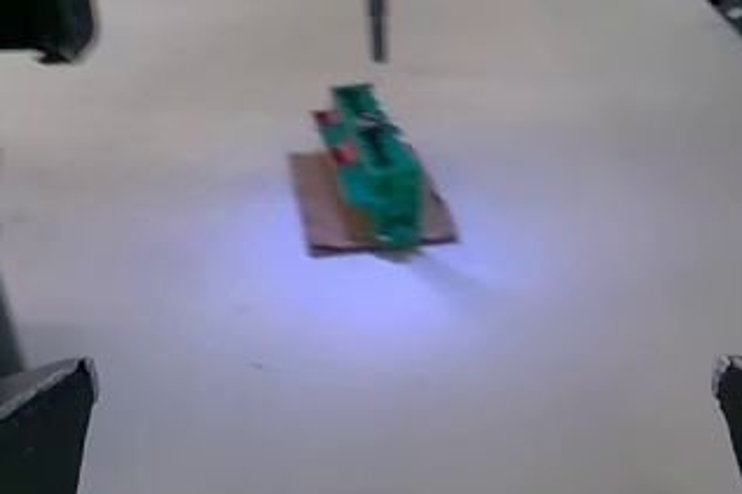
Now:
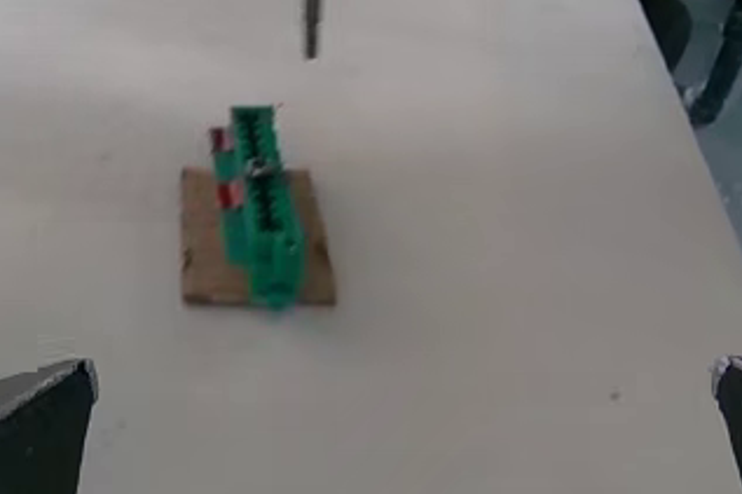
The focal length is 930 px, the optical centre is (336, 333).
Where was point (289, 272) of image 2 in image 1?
[409, 204]
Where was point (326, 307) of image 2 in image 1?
[443, 246]
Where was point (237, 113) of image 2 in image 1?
[338, 92]
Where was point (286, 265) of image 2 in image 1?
[407, 196]
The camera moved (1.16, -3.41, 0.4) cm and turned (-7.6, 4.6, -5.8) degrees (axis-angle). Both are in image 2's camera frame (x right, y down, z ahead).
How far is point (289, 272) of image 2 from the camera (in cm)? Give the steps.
Same point in image 1: (409, 204)
Lens distortion: small
Without the rotation = (409, 204) rotated by (7.6, -4.6, 5.8) degrees = (354, 81)
Disparity in y = 81 − 272 = -191 px
Pixels from centre = 81 − 333 = -252 px
Depth = (focal length × move down − pixels from centre × move ahead) / disparity = (930 × (-3.41) − (-252) × 0.4) / (-191) = (-3171.3 − (-100.8)) / (-191) = -3070.5 / (-191) = 16.1 cm
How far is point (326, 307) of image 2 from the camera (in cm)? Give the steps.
Same point in image 1: (443, 246)
Lens distortion: small
Without the rotation = (443, 246) rotated by (7.6, -4.6, 5.8) degrees = (384, 128)
Disparity in y = 128 − 307 = -179 px
Pixels from centre = 128 − 333 = -205 px
Depth = (focal length × move down − pixels from centre × move ahead) / disparity = (930 × (-3.41) − (-205) × 0.4) / (-179) = (-3171.3 − (-82)) / (-179) = -3089.3 / (-179) = 17.3 cm
